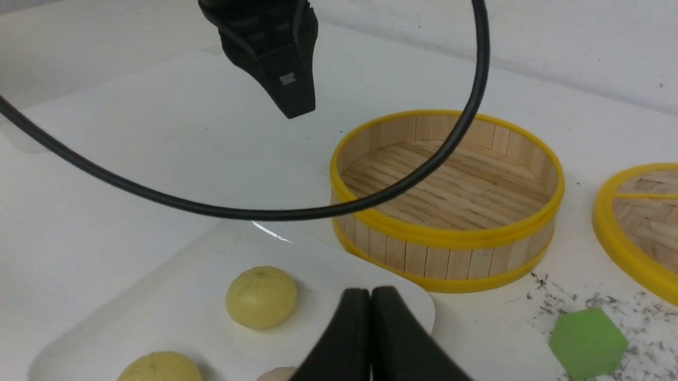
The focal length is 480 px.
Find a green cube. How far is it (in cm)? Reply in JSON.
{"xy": [589, 343], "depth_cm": 33.5}
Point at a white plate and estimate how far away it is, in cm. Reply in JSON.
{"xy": [166, 316], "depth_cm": 40.8}
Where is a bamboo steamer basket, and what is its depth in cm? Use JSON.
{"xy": [460, 234], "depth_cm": 38.3}
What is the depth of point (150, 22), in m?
1.13
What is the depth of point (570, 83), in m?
0.76
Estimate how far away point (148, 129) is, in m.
0.70
